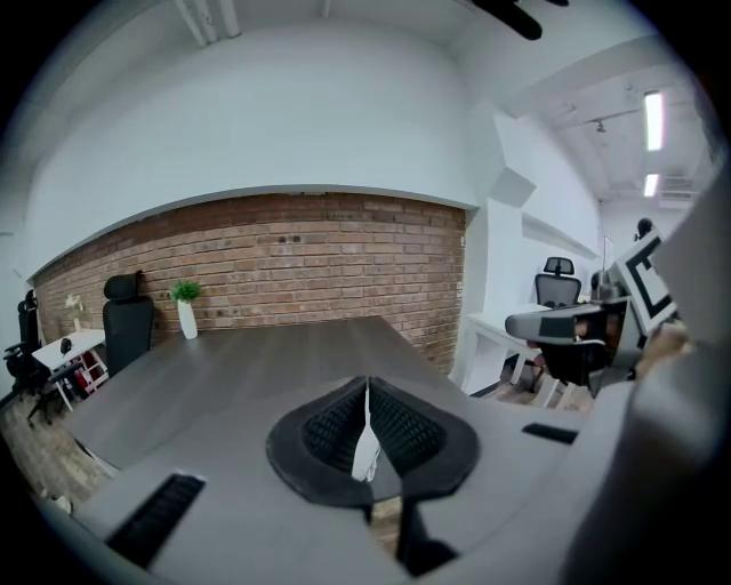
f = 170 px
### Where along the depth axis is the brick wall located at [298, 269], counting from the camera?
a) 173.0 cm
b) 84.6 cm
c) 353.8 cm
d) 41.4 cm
b)

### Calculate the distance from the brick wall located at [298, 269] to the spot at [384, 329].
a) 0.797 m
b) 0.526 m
b)

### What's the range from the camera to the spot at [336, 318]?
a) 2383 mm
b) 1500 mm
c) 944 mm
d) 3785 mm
c)

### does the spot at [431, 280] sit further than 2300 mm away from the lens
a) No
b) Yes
a)

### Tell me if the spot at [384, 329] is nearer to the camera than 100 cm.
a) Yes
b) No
a)

